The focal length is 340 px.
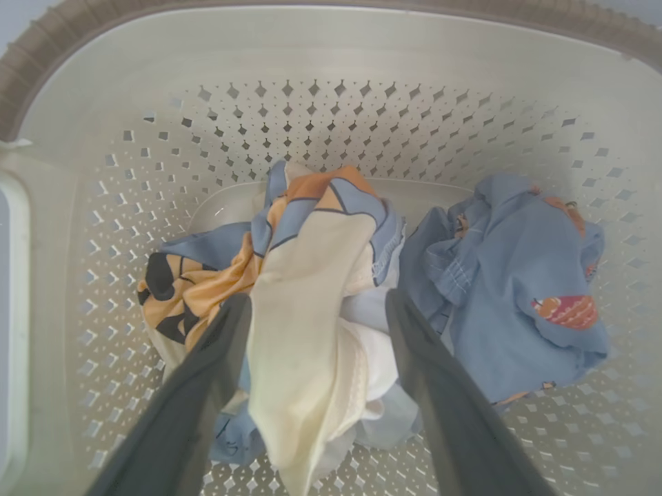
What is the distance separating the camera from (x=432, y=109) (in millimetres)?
157

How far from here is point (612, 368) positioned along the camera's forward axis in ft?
0.61

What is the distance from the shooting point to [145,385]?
0.17m

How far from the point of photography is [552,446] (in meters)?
0.20

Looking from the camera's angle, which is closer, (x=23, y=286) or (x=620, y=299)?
(x=23, y=286)

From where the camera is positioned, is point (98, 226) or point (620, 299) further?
point (620, 299)

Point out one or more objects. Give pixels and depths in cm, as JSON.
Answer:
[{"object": "cream fabric", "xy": [318, 304], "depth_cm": 12.6}]

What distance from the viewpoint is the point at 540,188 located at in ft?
0.66

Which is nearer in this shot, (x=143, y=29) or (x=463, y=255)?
(x=143, y=29)

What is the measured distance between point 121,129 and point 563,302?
0.610 ft

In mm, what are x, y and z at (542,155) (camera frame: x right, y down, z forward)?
(113, -50, 180)

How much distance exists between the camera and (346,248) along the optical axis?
0.14m

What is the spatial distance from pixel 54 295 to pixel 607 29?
22.8 cm

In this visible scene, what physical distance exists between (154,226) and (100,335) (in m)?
0.06

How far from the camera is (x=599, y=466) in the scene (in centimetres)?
17.4

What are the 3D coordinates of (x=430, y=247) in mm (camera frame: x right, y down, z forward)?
(56, 0, 194)

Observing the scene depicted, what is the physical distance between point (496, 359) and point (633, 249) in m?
0.10

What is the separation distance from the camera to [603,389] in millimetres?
188
